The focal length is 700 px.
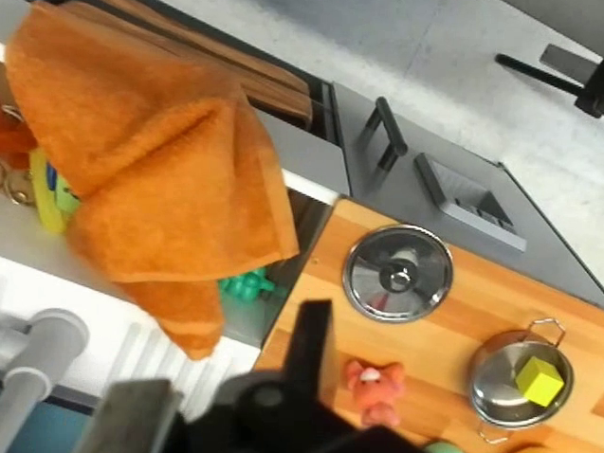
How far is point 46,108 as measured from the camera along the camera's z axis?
527mm

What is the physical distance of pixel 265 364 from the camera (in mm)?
654

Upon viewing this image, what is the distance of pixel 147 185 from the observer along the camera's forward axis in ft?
1.792

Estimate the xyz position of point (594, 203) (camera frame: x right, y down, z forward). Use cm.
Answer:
(56.4, -4.7, 128.2)

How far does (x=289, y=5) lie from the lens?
117.3 cm

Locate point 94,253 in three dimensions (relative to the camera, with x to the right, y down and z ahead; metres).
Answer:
(-0.157, 0.022, 0.571)

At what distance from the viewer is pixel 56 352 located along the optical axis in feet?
1.955

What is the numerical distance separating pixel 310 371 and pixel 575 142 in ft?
4.055

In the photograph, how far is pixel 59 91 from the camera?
1.727 ft

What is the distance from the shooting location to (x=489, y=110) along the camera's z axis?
4.013 ft

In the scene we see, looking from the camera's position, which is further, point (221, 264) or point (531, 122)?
point (531, 122)

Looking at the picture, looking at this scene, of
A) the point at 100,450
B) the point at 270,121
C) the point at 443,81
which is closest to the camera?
the point at 100,450

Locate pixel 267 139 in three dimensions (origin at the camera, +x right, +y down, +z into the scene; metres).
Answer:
(-0.026, -0.071, 0.589)

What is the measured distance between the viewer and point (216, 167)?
1.836ft

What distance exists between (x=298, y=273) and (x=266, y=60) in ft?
1.435

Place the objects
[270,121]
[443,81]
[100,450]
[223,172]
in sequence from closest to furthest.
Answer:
[100,450], [223,172], [270,121], [443,81]

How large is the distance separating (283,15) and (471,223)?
2.058 ft

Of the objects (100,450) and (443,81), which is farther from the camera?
(443,81)

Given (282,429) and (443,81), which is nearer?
(282,429)

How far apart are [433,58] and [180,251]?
0.771 metres

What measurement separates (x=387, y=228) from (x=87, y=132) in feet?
0.798

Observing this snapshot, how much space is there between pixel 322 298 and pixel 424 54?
0.695 metres

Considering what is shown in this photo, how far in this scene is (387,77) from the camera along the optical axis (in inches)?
47.65
